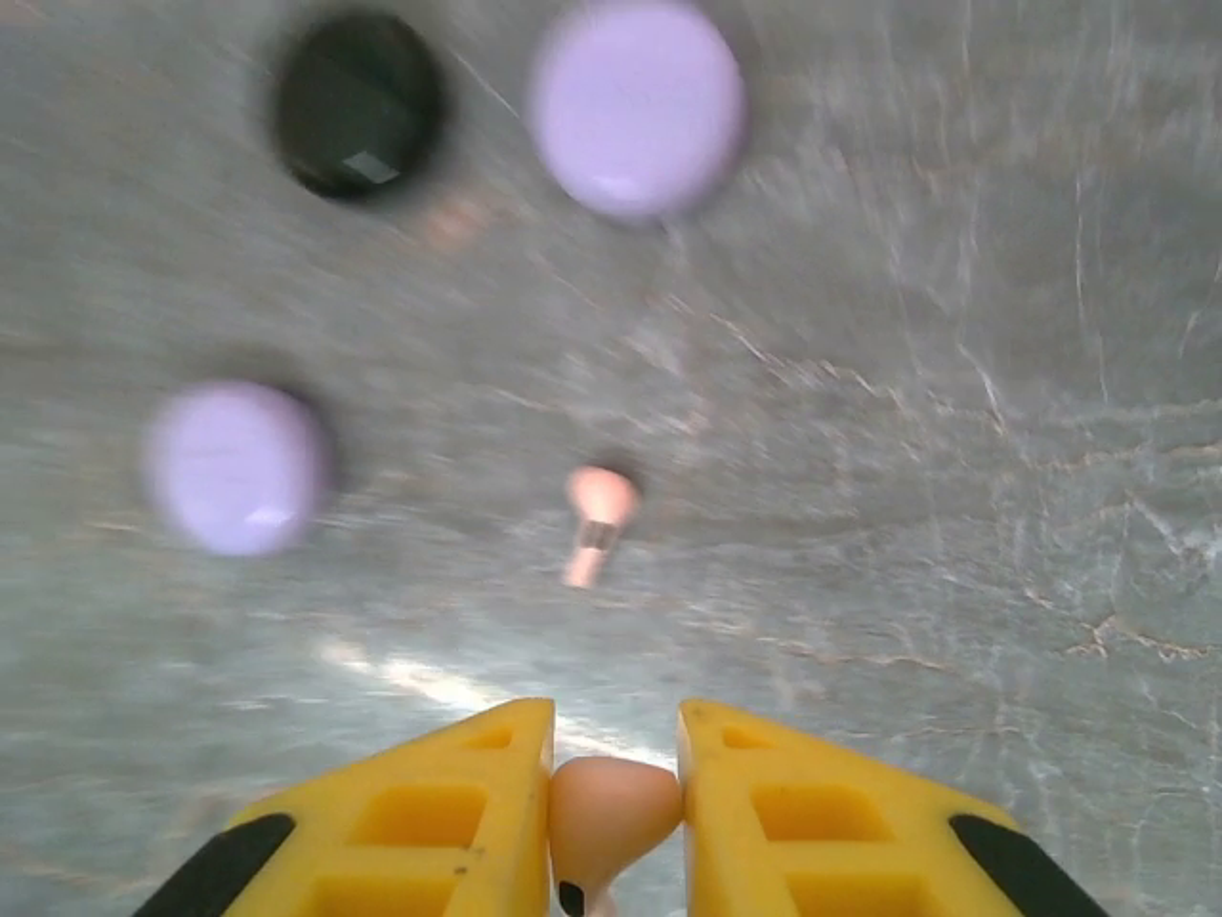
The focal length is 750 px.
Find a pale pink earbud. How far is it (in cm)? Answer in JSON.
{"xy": [604, 497], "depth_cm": 18.6}
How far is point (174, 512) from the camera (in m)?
0.207
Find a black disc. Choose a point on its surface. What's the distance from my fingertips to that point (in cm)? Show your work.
Where the fingertips would meet: pixel (621, 733), depth ≈ 9.3 cm
Black disc: pixel (358, 106), depth ≈ 18.3 cm
Forward = object depth - fingertip depth = 18.3 - 9.3 = 9.0 cm
Right of the fingertips ≈ -6.5 cm
Down from the fingertips ≈ -12.1 cm
Total distance = √(forward² + right² + down²) = √(9.0² + (-6.5)² + (-12.1)²) = 16.4 cm
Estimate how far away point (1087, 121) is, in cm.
16.5
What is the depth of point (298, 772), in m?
0.229
